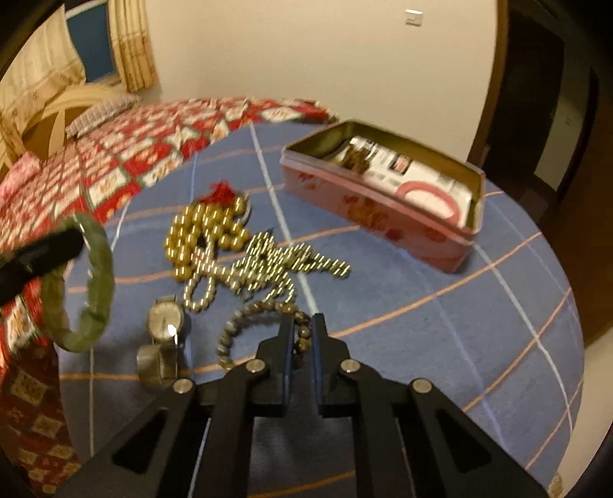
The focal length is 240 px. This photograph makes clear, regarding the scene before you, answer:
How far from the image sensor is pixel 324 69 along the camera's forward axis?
3.483 feet

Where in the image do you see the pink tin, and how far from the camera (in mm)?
[368, 215], 192 mm

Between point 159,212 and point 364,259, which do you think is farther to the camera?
point 159,212

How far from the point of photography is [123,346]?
0.428 feet

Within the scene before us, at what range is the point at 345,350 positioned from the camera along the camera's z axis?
8.9 cm

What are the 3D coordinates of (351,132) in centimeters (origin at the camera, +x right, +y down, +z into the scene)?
(7.4, -18.3, 29.1)

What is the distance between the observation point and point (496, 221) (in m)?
0.209

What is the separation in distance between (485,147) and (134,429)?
84.89 inches

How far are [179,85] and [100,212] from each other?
222.7cm

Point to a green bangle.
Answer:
(98,268)

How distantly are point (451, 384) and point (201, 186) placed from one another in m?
0.305

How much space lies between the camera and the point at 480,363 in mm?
119

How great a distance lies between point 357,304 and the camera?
15.8 centimetres

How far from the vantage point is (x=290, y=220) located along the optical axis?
21.4 cm

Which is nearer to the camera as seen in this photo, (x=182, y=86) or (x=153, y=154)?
(x=153, y=154)

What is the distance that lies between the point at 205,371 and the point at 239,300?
57 millimetres

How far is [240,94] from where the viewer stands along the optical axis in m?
1.510

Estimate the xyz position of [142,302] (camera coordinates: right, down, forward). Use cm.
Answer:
(-12.7, 3.3, 15.8)

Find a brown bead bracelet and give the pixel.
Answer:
[245,318]

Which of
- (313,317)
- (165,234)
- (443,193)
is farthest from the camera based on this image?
(443,193)
